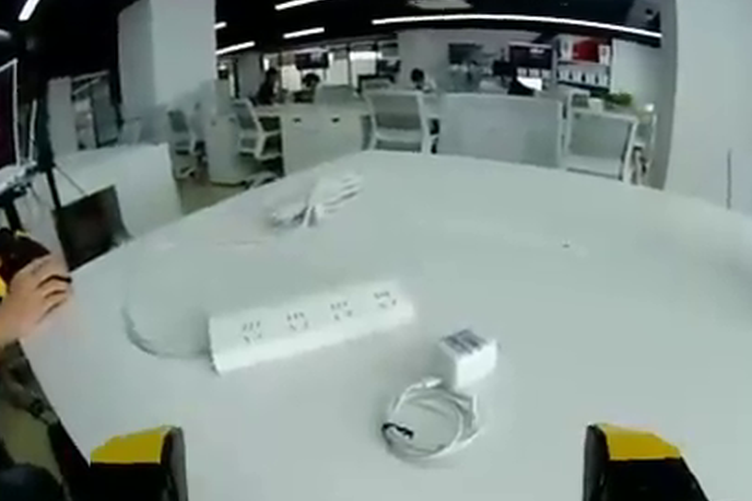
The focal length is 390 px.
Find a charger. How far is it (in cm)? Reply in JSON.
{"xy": [467, 358], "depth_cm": 30.0}
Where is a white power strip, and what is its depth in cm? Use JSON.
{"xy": [310, 326], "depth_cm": 35.8}
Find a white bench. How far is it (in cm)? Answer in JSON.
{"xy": [681, 361], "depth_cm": 30.6}
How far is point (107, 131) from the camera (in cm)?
426.4
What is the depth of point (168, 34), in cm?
350.0
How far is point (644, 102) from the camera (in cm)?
404.7
